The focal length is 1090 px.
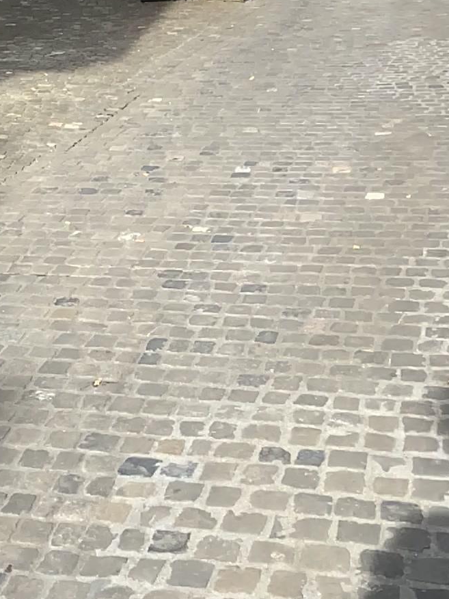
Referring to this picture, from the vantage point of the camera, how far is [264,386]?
3.22 meters

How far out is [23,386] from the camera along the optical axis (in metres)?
3.28

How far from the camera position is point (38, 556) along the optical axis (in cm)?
249

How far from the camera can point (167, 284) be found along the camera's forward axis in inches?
157

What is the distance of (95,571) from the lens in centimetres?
243

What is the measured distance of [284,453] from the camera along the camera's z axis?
9.38 feet

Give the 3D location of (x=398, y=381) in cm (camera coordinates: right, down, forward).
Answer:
(50, 23, 320)

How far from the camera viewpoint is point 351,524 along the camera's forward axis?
255 centimetres

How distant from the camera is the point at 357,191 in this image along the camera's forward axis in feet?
16.0

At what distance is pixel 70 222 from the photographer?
4662 mm
